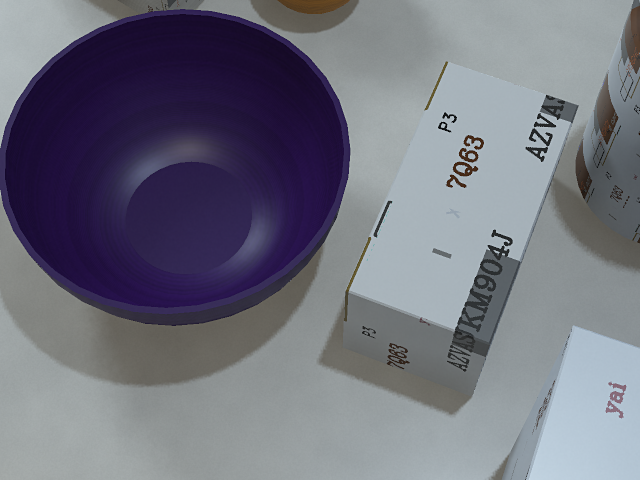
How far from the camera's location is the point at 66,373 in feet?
1.91

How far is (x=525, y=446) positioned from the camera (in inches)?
18.17

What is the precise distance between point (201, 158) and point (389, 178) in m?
0.10

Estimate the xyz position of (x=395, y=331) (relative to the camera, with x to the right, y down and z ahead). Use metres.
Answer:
(0.034, 0.041, 0.542)

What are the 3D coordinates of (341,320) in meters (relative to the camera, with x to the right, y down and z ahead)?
(0.011, 0.040, 0.593)

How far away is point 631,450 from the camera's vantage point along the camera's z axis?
0.40m

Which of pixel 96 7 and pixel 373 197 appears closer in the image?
pixel 373 197

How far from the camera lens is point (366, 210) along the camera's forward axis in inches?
24.42

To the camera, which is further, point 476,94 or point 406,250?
point 476,94

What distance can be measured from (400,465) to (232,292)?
11.5cm

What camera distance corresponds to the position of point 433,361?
555 mm

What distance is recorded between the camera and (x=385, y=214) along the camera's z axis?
54.1 centimetres

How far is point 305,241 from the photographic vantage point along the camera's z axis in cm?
58.0

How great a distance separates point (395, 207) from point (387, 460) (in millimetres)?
119

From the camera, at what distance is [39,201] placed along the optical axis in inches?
22.91

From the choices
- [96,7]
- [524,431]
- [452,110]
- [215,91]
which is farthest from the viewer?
[96,7]

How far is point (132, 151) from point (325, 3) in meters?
0.13
